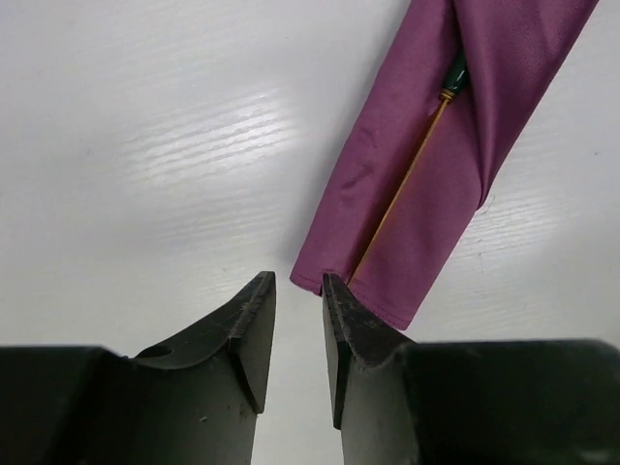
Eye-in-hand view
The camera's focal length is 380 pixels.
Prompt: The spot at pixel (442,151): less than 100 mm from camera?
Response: No

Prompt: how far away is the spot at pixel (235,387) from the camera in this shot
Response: 79 mm

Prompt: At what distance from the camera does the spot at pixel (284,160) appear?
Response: 212 mm

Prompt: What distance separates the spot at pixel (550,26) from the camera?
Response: 176 mm

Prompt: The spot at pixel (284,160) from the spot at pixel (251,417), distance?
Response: 145 mm

